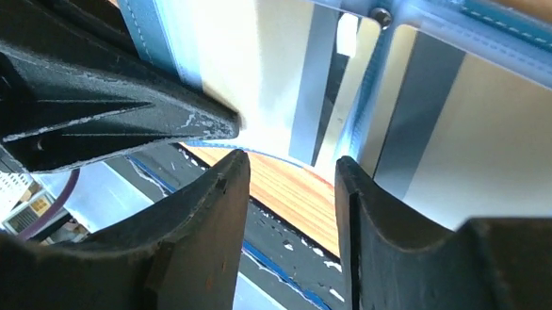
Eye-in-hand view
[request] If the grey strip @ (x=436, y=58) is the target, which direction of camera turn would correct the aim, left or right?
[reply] right
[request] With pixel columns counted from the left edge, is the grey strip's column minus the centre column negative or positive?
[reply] positive
